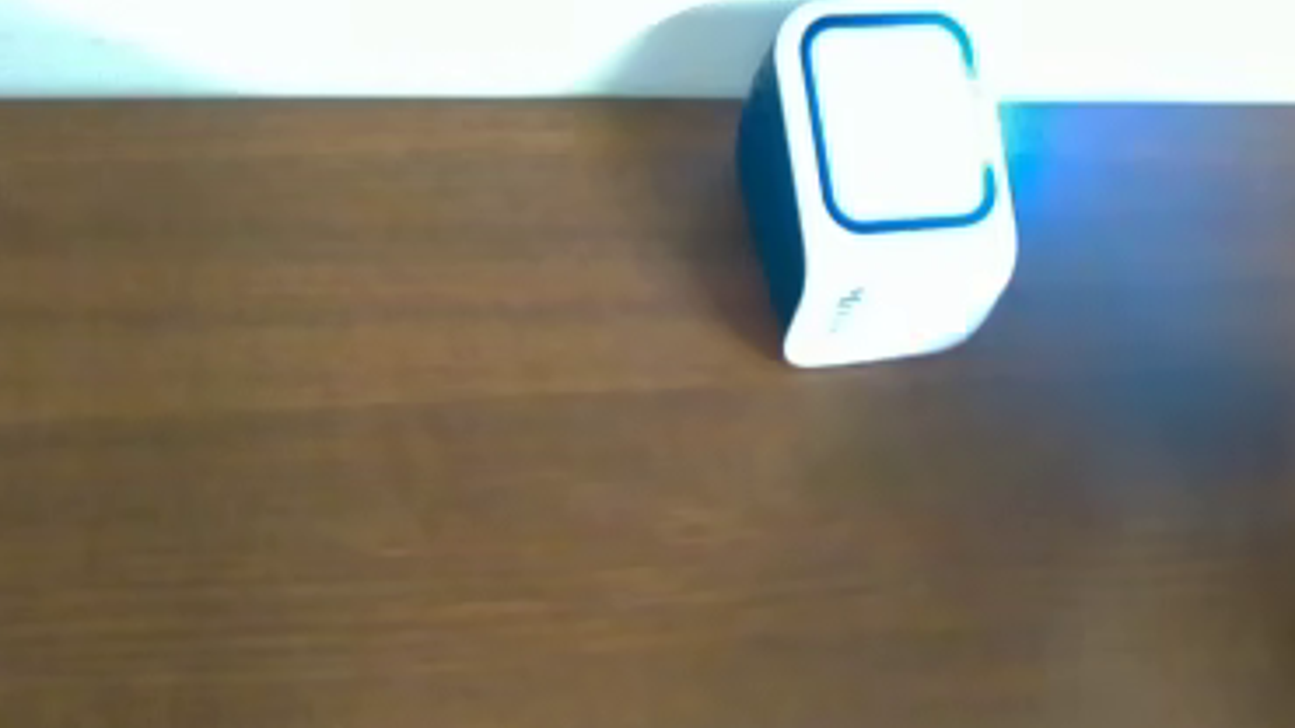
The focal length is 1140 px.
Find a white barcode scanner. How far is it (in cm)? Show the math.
Position in the image: (873, 176)
Edge pixels: (849, 4), (899, 354)
Apparent size = √((899 - 849)² + (354 - 4)²) = 354 px
True size ≈ 14.2 cm
Distance from the camera = focal length · true size / apparent size = 1140 · 14.2 / 354 = 45.7 cm
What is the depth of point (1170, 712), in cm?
44.7
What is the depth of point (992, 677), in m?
0.44
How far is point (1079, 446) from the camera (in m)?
0.49
